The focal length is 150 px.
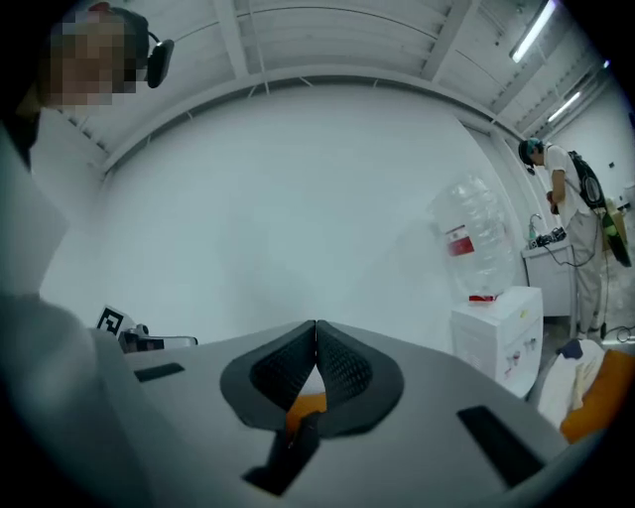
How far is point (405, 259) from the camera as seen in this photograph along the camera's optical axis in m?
0.637

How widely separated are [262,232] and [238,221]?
0.465 feet

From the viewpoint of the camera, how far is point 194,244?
637mm

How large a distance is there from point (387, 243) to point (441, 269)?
32.6 cm

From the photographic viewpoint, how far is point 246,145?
2.549 feet

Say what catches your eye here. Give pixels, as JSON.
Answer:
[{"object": "dark strap", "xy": [287, 462]}]

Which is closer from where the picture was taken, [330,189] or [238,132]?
[330,189]

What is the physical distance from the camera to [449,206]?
45.9cm

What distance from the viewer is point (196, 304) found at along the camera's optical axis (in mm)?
573

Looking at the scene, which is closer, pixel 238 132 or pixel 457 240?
pixel 457 240

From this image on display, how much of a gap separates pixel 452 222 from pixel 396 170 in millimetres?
467

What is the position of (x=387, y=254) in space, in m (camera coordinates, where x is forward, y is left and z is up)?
(0.641, -0.312, -0.019)

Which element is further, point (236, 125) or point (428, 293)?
point (236, 125)

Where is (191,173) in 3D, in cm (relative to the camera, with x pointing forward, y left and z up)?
(73.7, 81.9, 50.1)

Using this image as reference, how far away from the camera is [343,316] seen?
0.582 meters

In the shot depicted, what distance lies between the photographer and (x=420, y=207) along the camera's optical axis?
2.292 feet

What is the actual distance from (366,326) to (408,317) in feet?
0.660

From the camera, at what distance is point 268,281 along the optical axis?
60.9 centimetres
